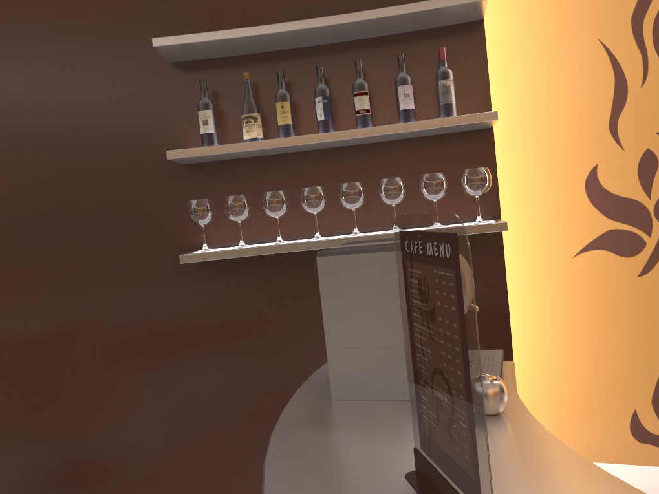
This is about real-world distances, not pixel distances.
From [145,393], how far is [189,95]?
1.35 meters

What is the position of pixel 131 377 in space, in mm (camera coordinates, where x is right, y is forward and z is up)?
(-895, 2592, -589)

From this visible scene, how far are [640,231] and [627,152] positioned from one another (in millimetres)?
408

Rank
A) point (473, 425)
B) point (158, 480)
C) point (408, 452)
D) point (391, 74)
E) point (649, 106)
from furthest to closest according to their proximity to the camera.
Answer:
point (649, 106) > point (158, 480) > point (391, 74) > point (408, 452) > point (473, 425)

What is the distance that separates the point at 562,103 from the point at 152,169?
2.10 meters

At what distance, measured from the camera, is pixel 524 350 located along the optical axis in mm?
3211

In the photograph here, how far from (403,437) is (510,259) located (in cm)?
232

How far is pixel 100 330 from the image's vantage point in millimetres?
2567

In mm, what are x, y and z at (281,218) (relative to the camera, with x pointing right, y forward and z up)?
(-214, 2560, 128)

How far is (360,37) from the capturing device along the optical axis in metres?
2.44

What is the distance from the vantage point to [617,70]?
290cm

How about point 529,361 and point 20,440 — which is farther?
point 529,361

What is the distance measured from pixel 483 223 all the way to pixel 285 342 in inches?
40.1

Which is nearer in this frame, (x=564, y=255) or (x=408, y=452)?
(x=408, y=452)

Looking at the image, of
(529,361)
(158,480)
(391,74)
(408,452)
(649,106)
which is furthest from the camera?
(529,361)

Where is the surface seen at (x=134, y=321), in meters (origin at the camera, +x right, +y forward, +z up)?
(-0.88, 2.58, -0.33)

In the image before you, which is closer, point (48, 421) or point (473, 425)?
point (473, 425)

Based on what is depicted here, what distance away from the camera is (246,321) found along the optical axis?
8.52 ft

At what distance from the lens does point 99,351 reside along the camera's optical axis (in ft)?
8.44

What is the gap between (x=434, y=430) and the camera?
0.82m

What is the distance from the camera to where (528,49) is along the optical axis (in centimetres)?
305

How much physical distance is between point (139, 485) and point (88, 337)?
721mm

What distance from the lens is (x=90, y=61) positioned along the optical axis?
2497mm
